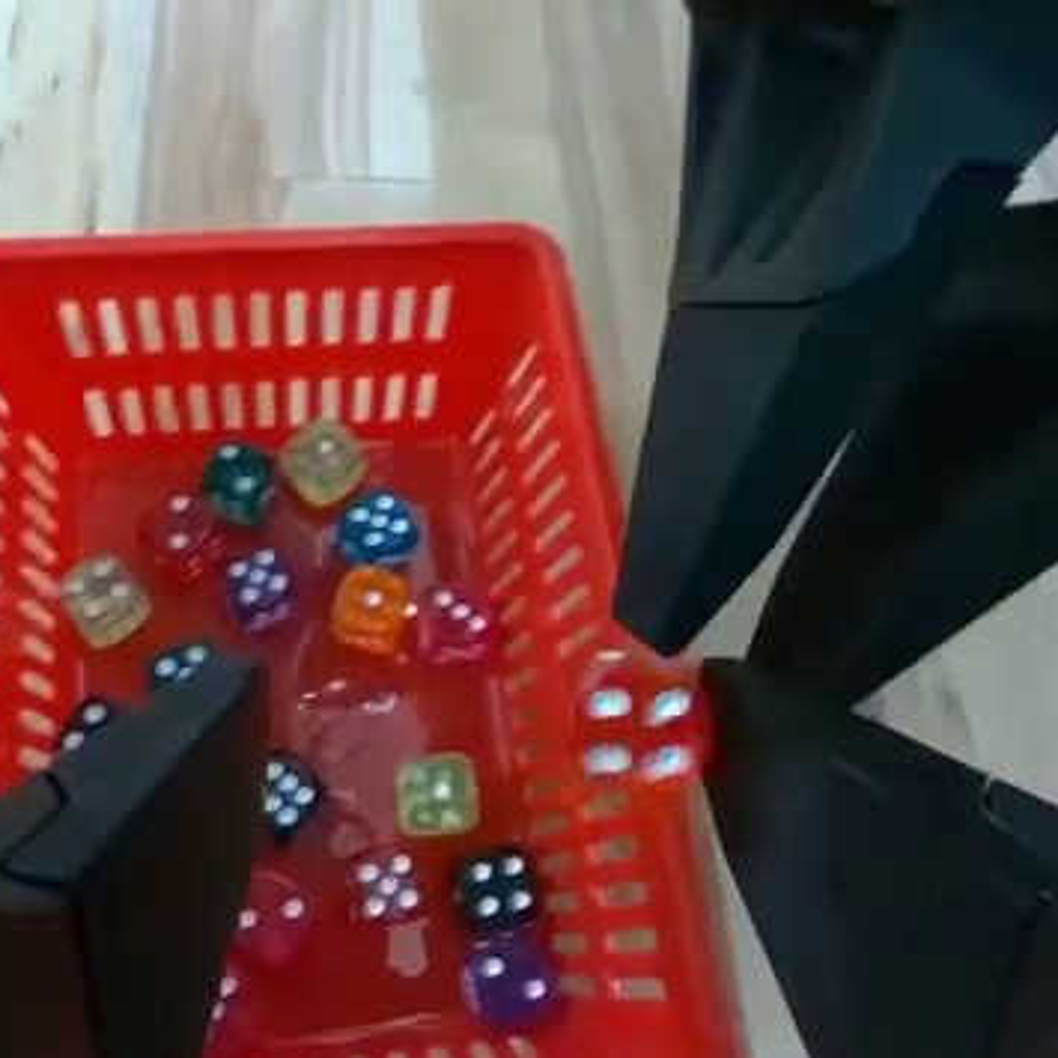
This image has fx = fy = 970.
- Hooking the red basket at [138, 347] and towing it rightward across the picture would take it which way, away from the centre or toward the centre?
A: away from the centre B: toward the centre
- B
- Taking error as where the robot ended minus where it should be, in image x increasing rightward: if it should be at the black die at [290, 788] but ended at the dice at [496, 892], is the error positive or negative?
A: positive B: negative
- A
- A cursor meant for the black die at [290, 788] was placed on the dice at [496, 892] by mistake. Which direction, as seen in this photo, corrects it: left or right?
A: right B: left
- B
